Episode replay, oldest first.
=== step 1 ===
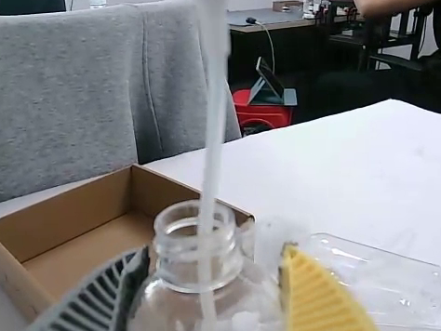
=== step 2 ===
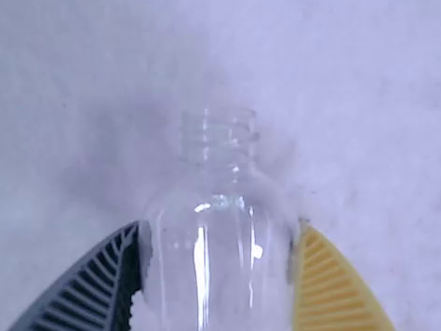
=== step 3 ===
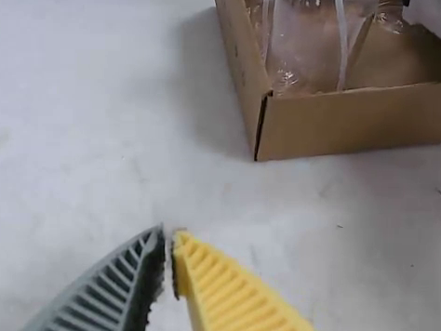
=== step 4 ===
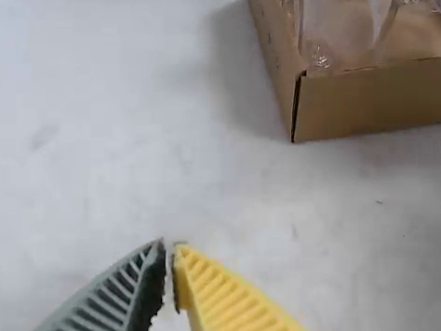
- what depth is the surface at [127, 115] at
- 27.1 cm
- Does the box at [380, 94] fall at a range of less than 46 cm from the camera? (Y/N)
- Y
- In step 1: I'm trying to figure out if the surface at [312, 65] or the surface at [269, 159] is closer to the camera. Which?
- The surface at [269, 159]
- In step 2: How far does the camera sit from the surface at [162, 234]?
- 12.8 cm
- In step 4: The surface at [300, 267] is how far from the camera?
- 20.6 cm
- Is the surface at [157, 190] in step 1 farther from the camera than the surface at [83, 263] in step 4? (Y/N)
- Y
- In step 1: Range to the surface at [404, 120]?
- 62.0 cm
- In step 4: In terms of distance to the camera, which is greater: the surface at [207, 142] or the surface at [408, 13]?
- The surface at [408, 13]
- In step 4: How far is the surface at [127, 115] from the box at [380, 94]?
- 15.1 cm
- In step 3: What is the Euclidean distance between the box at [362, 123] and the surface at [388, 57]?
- 9.5 cm
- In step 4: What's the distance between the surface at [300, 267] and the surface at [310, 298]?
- 1.5 cm
